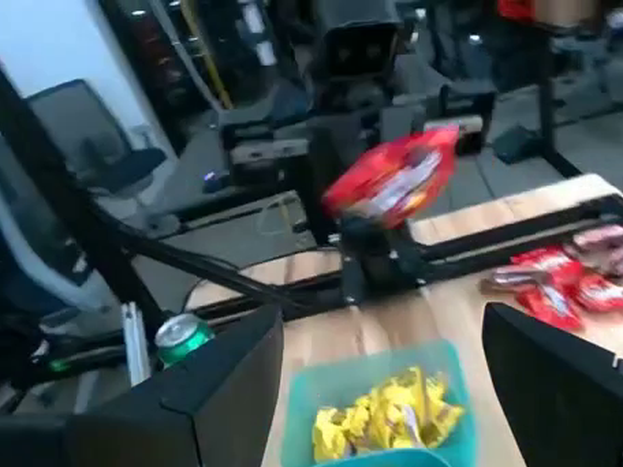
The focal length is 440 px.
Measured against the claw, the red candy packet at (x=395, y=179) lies right.
